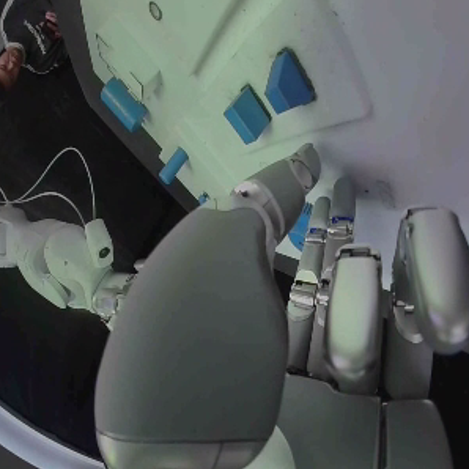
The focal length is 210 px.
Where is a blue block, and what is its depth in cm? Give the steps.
Location: (247, 115)
Opposite edges: (236, 99), (261, 133)
Apparent size = sqrt((261 - 236)^2 + (133 - 99)^2) = 42 px
Physical size ≈ 2.1 cm
Depth = focal length * physical size / apparent size = 210 * 2.1 / 42 = 10.5 cm
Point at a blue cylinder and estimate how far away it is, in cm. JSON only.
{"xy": [169, 170], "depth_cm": 22.3}
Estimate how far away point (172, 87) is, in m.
0.165
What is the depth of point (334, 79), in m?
0.078
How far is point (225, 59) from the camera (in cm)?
11.0
